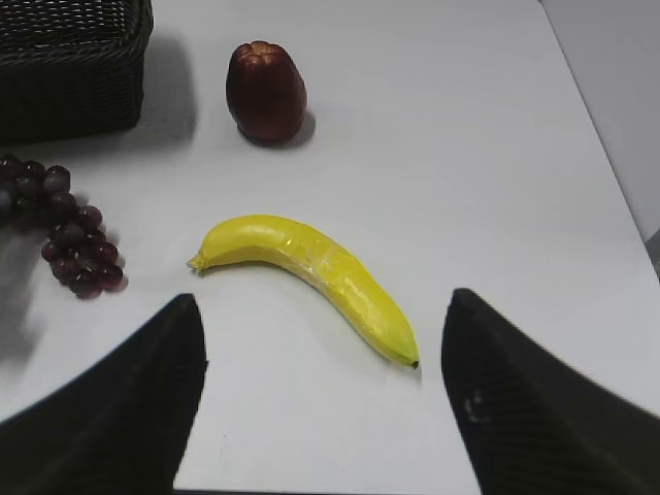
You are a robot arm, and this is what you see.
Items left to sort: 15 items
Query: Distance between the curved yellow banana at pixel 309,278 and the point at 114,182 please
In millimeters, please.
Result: 209 millimeters
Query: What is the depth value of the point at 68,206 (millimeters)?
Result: 385 millimeters
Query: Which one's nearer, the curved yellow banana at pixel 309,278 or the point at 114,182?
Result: the curved yellow banana at pixel 309,278
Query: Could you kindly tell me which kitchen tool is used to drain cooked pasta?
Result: A colander
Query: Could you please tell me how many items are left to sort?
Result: There are 15 items left to sort.
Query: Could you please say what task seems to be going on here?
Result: The gripper seems to be getting ready to pick up fruit from the table.
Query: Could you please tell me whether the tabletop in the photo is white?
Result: Yes, the tabletop is white.
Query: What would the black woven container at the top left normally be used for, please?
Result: Holding or carrying things
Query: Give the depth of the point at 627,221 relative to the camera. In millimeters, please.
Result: 403 millimeters
